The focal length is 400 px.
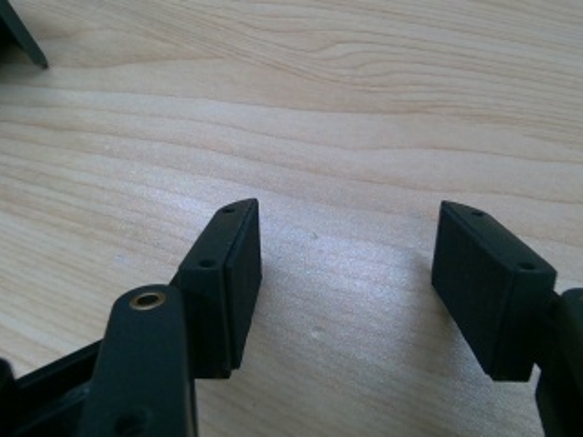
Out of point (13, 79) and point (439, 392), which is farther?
point (13, 79)

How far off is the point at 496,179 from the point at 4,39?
19.3 centimetres

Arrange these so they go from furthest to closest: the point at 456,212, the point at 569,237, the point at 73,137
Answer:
1. the point at 73,137
2. the point at 569,237
3. the point at 456,212

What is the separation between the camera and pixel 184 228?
0.117m

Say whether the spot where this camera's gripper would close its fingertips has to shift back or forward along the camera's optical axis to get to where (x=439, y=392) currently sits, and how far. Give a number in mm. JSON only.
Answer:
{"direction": "back", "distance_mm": 20}

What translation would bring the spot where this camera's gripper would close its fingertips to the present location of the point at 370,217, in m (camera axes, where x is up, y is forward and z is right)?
(0.007, 0.004, 0.007)

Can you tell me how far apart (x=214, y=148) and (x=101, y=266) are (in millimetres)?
49

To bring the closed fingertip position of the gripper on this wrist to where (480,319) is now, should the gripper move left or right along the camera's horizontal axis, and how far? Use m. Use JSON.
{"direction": "right", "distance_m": 0.020}

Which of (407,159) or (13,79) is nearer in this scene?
(407,159)

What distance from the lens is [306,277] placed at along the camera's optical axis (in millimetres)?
108

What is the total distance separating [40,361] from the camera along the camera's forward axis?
10.1cm

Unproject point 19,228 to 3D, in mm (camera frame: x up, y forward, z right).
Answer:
(-3, 120, -79)

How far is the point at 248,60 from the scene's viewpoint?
0.152m

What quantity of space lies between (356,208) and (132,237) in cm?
6.5

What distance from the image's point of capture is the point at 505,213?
11.4 centimetres

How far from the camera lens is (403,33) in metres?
0.157

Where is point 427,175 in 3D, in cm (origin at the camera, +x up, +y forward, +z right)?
(1.3, 12.2, 4.3)

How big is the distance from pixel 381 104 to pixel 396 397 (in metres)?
0.095

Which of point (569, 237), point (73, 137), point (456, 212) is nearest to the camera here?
point (456, 212)

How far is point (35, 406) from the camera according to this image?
0.061m

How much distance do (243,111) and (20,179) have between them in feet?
0.240

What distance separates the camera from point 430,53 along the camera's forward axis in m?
0.150

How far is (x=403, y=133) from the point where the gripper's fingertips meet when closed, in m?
0.045

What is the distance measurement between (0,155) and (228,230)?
0.326 feet

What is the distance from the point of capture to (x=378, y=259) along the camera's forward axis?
0.358 ft

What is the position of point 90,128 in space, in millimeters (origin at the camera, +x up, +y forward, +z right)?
(31, 139, -68)

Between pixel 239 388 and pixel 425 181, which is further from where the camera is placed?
pixel 425 181
